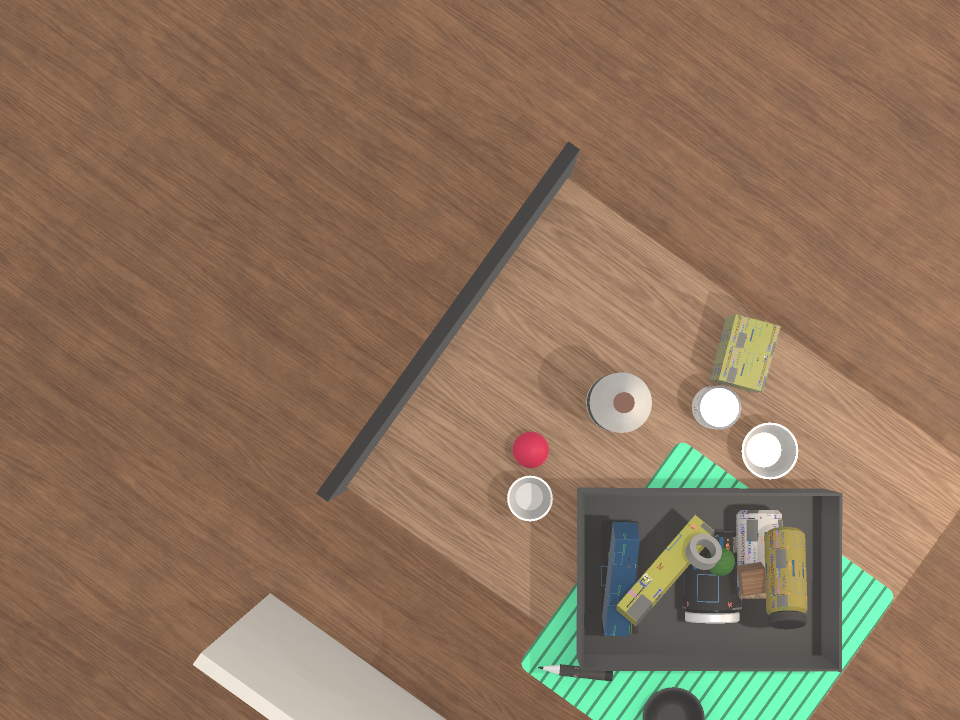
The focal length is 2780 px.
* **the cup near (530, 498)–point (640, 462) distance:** 0.18m.
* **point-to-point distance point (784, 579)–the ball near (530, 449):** 0.44m.
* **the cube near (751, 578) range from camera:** 4.10m.
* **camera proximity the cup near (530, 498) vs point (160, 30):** The cup near (530, 498).
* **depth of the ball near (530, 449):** 4.22m.
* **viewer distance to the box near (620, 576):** 4.12m.
